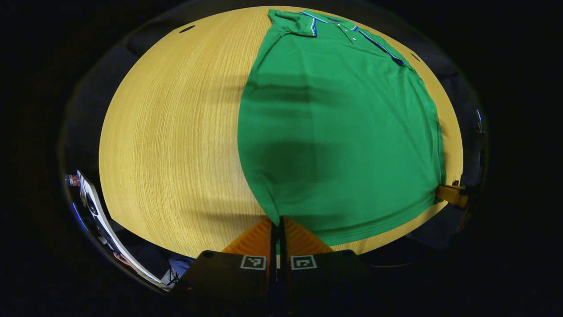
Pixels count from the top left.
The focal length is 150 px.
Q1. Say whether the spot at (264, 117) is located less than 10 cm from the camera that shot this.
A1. Nope

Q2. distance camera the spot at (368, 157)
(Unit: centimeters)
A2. 15.0 cm

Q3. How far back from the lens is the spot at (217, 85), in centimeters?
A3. 13.9 cm

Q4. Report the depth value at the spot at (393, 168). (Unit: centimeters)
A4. 15.3 cm

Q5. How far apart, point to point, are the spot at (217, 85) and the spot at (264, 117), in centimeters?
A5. 8.0 cm

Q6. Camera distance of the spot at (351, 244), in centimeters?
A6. 14.9 cm

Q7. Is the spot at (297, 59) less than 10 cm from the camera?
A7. Nope

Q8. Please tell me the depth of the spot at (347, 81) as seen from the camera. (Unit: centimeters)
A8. 15.1 cm

